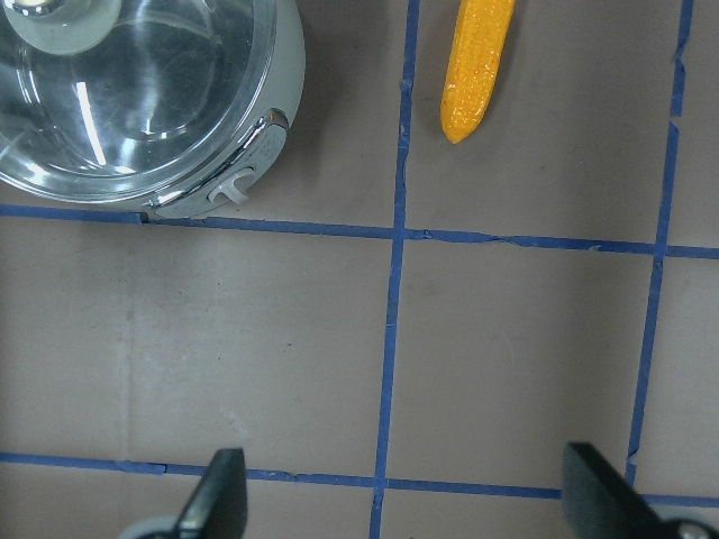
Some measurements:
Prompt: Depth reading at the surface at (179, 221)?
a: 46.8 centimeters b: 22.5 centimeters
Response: a

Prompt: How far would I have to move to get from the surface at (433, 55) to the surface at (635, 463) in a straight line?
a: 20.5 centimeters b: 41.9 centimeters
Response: b

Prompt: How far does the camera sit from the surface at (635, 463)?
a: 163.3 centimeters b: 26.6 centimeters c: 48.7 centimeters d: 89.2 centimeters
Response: c

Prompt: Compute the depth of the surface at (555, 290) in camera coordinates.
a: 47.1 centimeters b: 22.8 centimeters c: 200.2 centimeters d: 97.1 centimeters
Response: a

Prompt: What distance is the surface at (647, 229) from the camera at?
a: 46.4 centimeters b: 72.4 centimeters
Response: a

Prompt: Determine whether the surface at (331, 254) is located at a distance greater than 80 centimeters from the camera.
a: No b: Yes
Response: a

